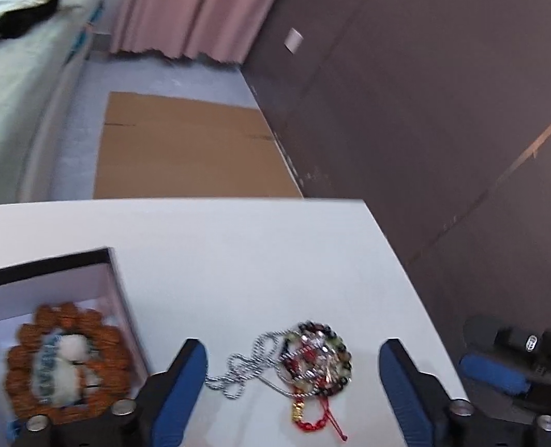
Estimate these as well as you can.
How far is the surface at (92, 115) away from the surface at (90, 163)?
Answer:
267 mm.
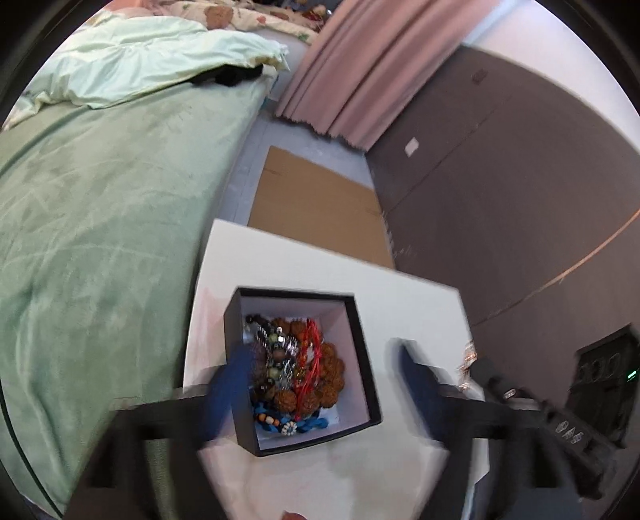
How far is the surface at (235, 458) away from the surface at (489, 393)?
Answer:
201 mm.
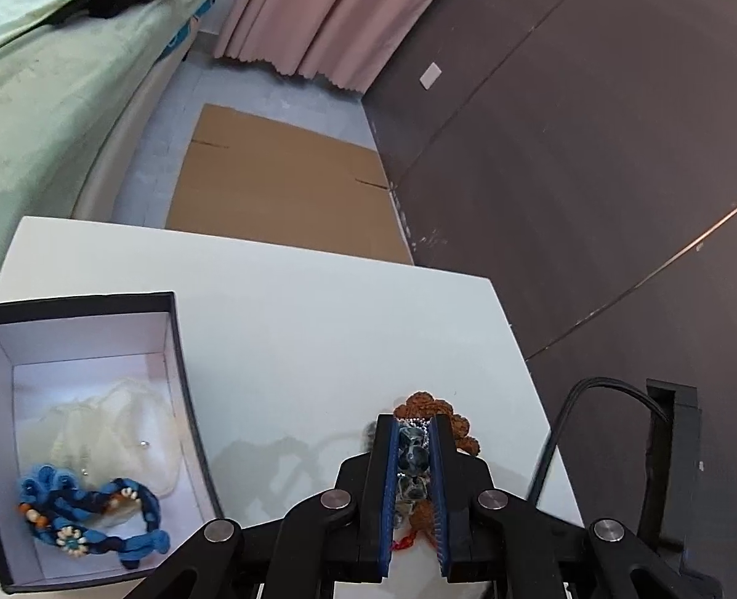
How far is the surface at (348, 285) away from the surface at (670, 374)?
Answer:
551 mm.
